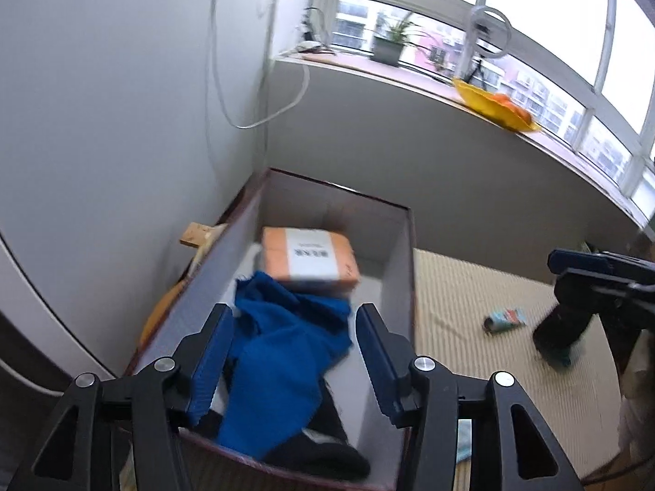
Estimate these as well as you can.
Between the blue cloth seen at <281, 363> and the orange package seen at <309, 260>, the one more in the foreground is the blue cloth.
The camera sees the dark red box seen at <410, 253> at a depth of 27.1 centimetres.
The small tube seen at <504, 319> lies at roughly 31.4 centimetres from the camera.
